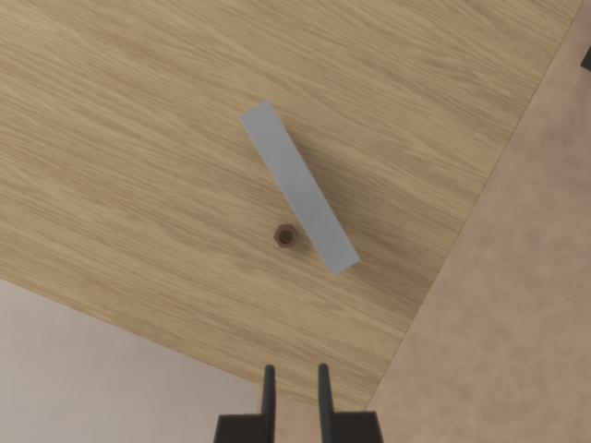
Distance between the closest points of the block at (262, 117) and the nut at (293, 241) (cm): 0.9
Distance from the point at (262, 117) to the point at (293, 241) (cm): 12.3
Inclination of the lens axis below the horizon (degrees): 81
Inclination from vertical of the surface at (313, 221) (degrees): 90
